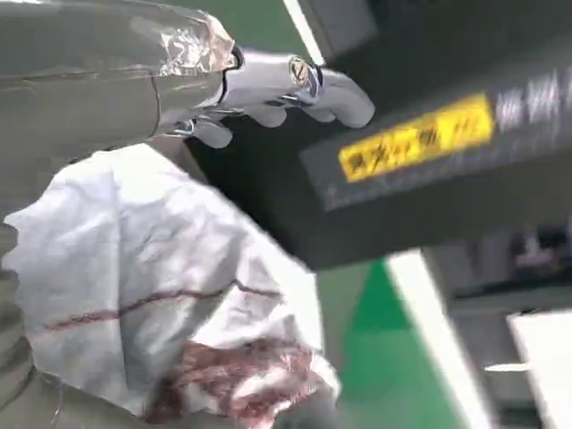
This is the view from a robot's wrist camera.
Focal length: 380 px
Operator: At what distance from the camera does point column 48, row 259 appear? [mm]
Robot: 201 mm
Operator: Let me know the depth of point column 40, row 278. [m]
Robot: 0.195 m
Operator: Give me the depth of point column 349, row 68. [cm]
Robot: 23.7 cm
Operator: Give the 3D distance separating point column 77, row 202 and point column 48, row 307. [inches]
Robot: 2.5 in
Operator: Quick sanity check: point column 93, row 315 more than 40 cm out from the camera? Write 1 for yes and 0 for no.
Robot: 0
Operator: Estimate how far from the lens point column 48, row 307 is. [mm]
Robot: 194 mm
